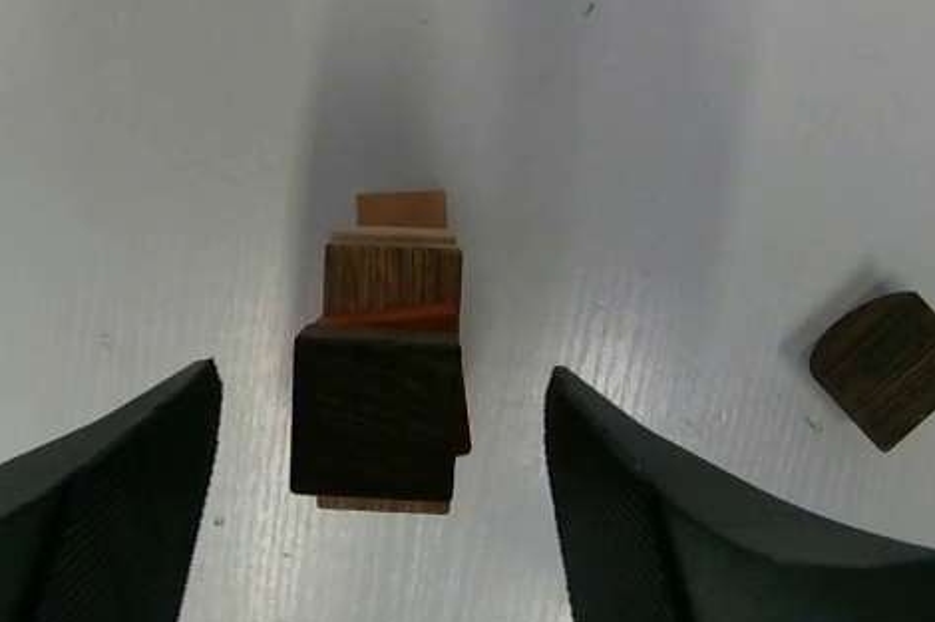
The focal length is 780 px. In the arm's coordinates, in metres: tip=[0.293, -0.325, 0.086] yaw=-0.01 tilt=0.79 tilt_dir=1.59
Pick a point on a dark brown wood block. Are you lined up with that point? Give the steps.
Dark brown wood block: at (892, 360)
Spot straight below the gripper: (378, 379)
Offset right in the picture ≈ 0.134 m
Offset up in the picture ≈ -0.006 m (measured parallel to the ground, though from here the point appears above the landing spot)
Picture right, in the arm's axes = (cos(yaw), sin(yaw)) = (cos(-0.01), sin(-0.01)) = (1.000, -0.010)
Picture up, in the arm's axes = (-sin(yaw), cos(yaw)) = (0.010, 1.000)
Move = offset right × picture right + offset up × picture up = 0.134 × (1.000, -0.010) + (-0.006) × (0.010, 1.000) = (0.134, -0.007) m
New position = tip + move = (0.293, -0.325) + (0.134, -0.007) = (0.427, -0.332) m
Length of the move = √(0.134² + (-0.007)²) = 0.134 m
Lined up (within 0.02 m)? 0.134 ≥ 0.02, so no
